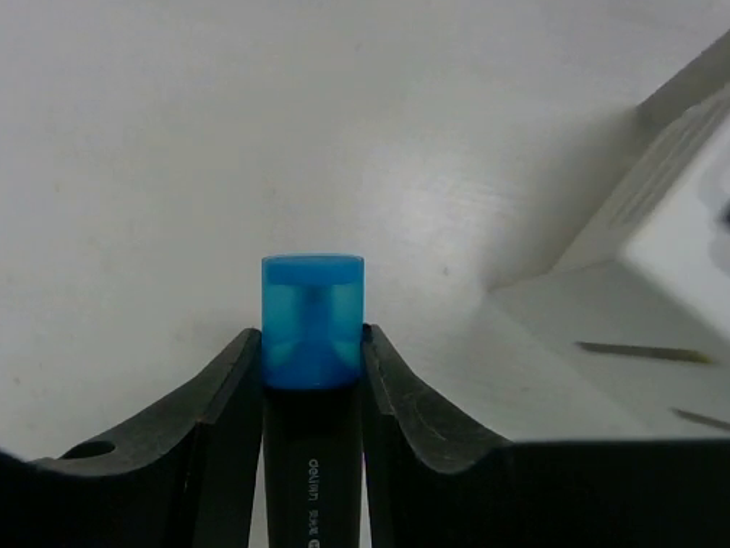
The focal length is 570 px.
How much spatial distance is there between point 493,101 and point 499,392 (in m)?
0.12

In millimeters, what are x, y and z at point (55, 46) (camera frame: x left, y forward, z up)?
(146, 258, 107)

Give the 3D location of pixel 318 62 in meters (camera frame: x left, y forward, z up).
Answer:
(0.021, 0.256, 0.095)

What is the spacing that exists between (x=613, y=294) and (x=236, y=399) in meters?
0.09

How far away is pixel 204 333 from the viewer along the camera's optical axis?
9.48 inches

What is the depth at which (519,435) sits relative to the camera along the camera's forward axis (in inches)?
9.23

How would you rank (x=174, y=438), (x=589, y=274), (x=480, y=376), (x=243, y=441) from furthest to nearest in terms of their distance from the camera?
(x=480, y=376) > (x=589, y=274) > (x=243, y=441) > (x=174, y=438)

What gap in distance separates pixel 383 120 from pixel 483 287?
84 mm

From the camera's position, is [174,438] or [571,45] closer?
[174,438]

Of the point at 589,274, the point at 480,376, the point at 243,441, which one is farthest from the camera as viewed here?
the point at 480,376

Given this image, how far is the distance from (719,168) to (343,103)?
0.552 ft

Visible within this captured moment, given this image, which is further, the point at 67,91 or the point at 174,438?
the point at 67,91

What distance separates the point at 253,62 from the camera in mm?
256

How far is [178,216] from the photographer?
24.7 centimetres

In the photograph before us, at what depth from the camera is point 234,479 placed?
0.305 feet

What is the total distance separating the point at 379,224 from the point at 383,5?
0.10 metres

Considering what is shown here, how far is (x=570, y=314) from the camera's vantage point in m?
0.18

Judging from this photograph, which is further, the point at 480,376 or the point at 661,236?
the point at 480,376

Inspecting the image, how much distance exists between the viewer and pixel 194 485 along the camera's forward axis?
0.07 m

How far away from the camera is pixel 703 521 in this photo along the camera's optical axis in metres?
0.03

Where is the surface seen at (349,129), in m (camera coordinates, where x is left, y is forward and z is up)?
(0.007, 0.251, 0.064)

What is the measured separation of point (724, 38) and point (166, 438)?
0.655 ft

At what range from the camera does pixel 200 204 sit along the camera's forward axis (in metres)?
0.25
